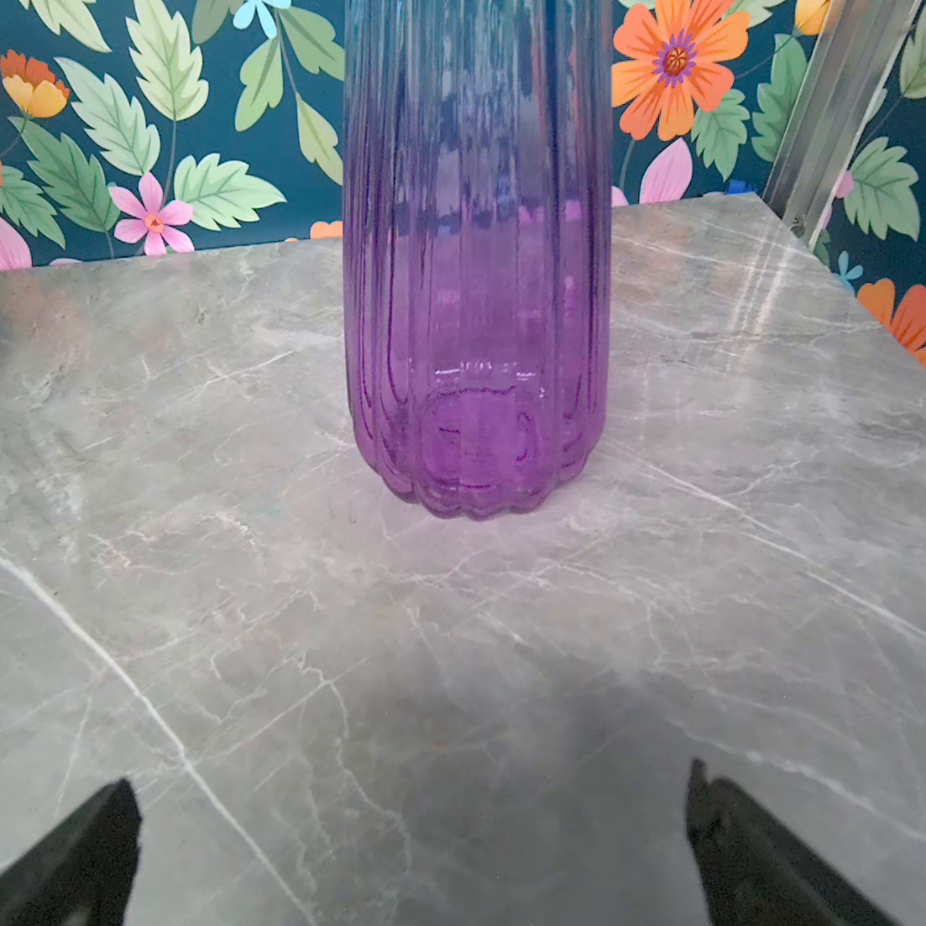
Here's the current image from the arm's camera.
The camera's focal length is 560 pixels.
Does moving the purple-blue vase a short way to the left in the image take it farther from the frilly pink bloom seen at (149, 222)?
no
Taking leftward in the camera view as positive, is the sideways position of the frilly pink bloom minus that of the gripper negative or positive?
positive
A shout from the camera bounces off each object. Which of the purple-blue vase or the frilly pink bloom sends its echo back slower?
the frilly pink bloom
